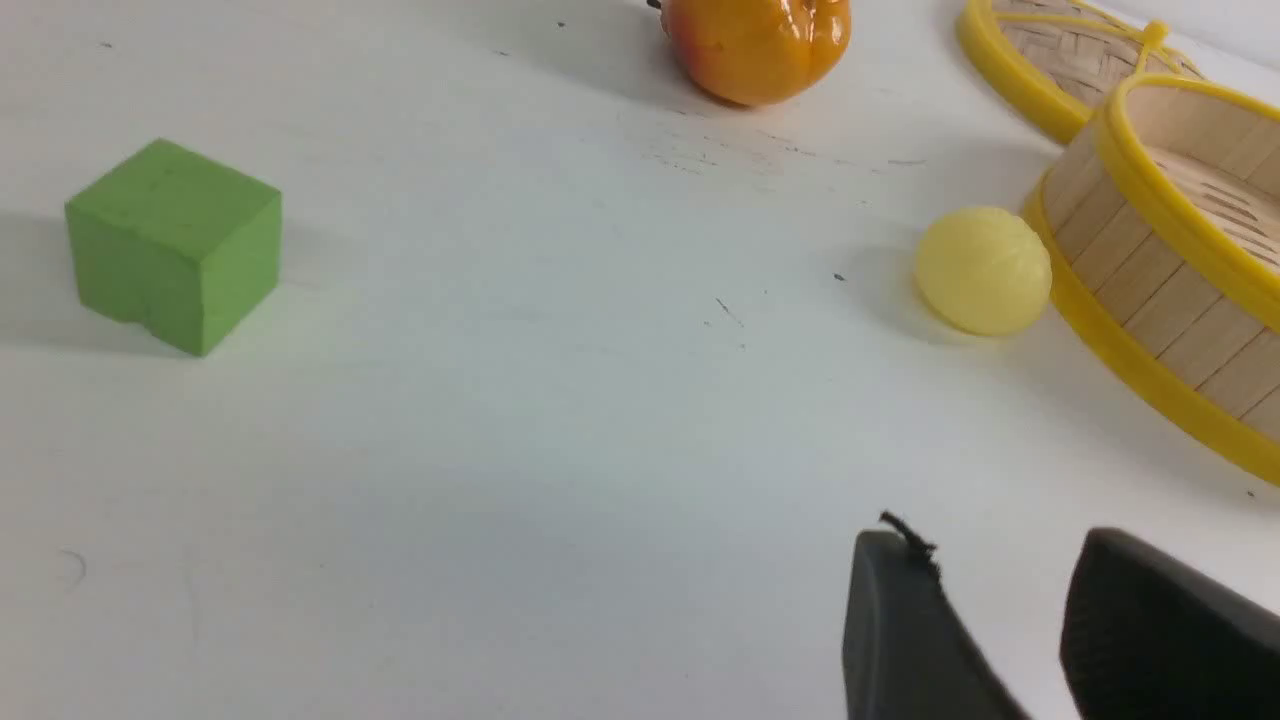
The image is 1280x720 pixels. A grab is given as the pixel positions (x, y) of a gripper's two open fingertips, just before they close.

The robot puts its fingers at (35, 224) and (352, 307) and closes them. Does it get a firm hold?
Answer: Yes

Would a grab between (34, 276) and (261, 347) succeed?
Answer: Yes

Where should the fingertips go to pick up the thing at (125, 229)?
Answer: [[21, 289], [318, 252]]

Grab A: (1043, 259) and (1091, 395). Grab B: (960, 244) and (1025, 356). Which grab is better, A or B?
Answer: B

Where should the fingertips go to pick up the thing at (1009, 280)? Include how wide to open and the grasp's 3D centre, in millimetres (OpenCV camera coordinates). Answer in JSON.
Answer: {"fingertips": [[880, 251], [1060, 335]], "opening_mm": 79, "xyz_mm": [129, -31, 359]}

